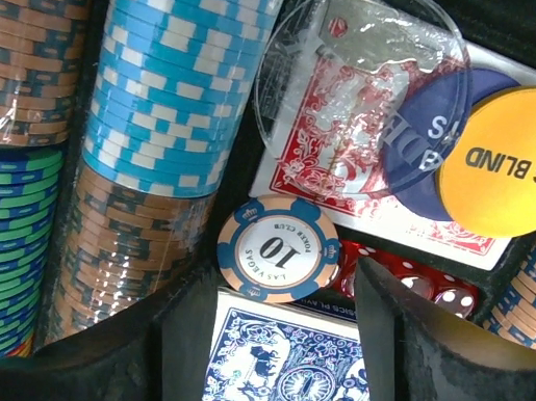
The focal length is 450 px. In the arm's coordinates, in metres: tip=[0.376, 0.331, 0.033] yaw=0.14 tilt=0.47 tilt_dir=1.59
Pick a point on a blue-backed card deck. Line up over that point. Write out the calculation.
Blue-backed card deck: pixel (284, 386)
Where the gripper would land: (284, 264)
Gap right in the picture ≈ -0.001 m
Gap up in the picture ≈ -0.056 m
Picture right, in the arm's axes = (cos(yaw), sin(yaw)) = (cos(0.14), sin(0.14)) = (0.990, 0.140)
Picture up, in the arm's axes = (-sin(yaw), cos(yaw)) = (-0.140, 0.990)
Move = gap right × picture right + gap up × picture up = -0.001 × (0.990, 0.140) + (-0.056) × (-0.140, 0.990) = (0.007, -0.056) m
New position = tip + move = (0.376, 0.331) + (0.007, -0.056) = (0.383, 0.275) m
Distance to move = √(0.007² + (-0.056)²) = 0.056 m
Lined up before the move (within 0.02 m)? 0.056 ≥ 0.02, so no
